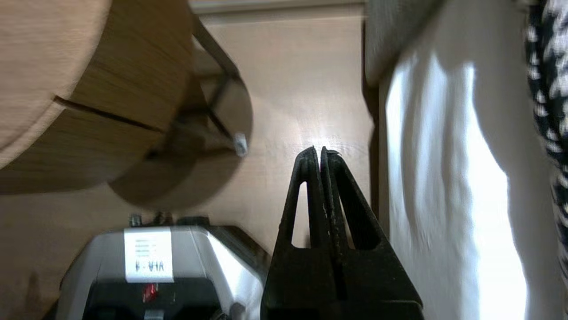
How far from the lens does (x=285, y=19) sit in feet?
2.694

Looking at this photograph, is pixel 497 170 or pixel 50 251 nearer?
pixel 497 170

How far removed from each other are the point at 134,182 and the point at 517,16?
870mm

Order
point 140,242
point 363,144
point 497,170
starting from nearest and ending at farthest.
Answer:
point 497,170 < point 140,242 < point 363,144

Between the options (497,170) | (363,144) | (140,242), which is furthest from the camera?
(363,144)

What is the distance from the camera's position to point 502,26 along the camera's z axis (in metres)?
0.241

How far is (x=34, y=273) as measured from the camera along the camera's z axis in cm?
81.8

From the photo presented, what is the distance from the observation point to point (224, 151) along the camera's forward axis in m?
0.795

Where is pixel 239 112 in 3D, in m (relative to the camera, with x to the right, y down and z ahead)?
(-0.126, -0.140, 0.806)

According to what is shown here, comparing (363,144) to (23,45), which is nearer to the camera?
(23,45)

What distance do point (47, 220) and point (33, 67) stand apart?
2.614 ft

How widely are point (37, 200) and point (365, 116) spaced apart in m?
0.985

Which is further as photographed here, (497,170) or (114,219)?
(114,219)

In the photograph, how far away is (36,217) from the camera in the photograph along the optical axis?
0.839m

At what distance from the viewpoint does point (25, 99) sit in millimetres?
245

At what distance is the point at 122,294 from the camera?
0.551 m

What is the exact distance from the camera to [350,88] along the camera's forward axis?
0.770 m

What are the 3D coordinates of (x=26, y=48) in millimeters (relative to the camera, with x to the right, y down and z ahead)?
(-224, -99, 247)

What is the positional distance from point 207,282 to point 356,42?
0.695 meters

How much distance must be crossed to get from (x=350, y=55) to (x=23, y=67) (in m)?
0.703

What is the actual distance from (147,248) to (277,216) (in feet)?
1.037

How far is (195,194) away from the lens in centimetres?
78.8

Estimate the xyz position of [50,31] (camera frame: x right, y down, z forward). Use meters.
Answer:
(-0.202, -0.113, 0.245)
